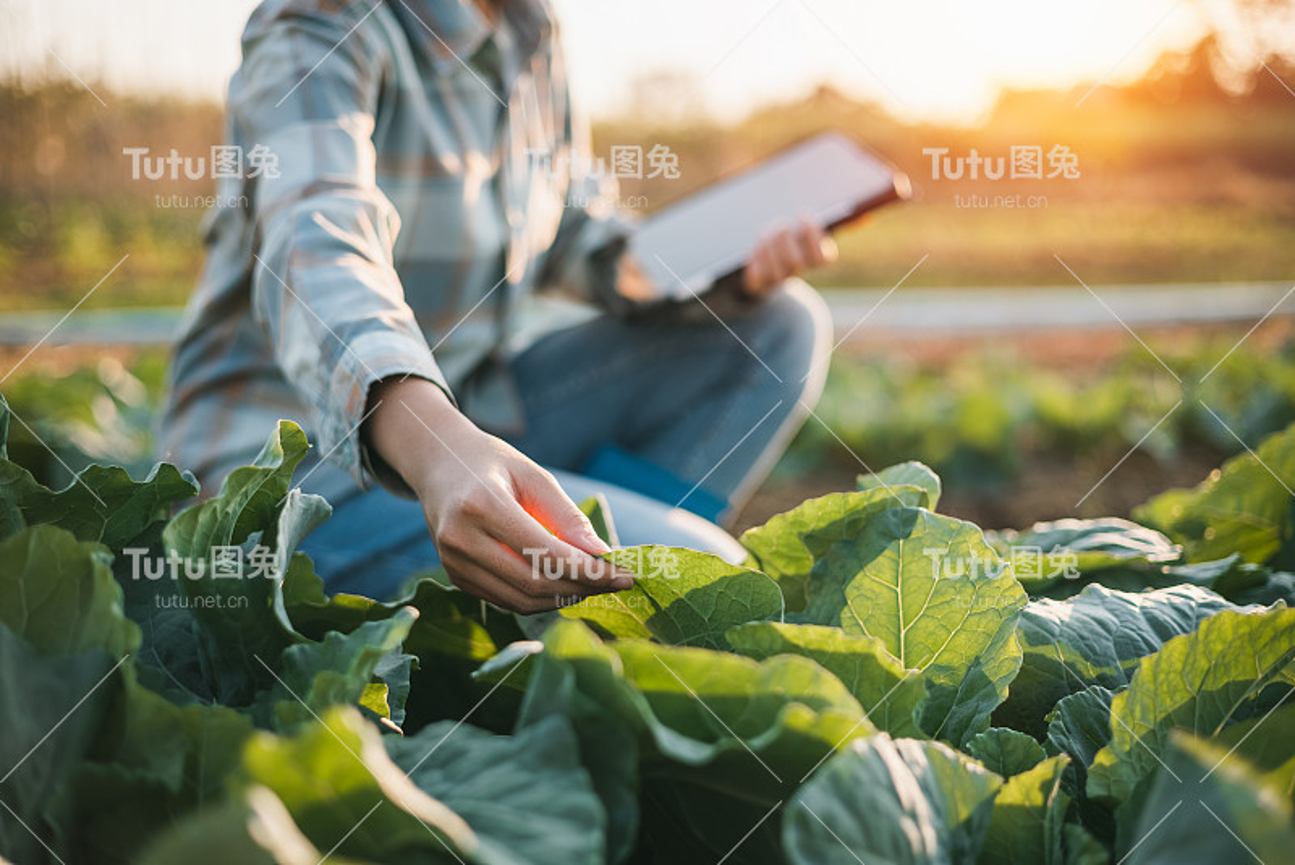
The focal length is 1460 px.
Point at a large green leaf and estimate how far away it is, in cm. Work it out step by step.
Position in the image: (238, 570)
Opposite edges: (216, 697), (280, 421)
Size in pixels = √((280 - 216)² + (697 - 421)²) = 283 px
True size ≈ 15.4 cm
Depth = focal length · true size / size in pixels = 1460 · 15.4 / 283 = 79.4 cm
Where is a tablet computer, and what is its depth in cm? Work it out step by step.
Position in the image: (761, 211)
Opposite edges: (638, 263), (881, 159)
Size in pixels = √((881 - 638)² + (263 - 159)²) = 264 px
True size ≈ 24.9 cm
Depth = focal length · true size / size in pixels = 1460 · 24.9 / 264 = 137.7 cm
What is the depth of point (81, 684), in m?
0.720
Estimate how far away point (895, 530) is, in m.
0.828
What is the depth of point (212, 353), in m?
1.198
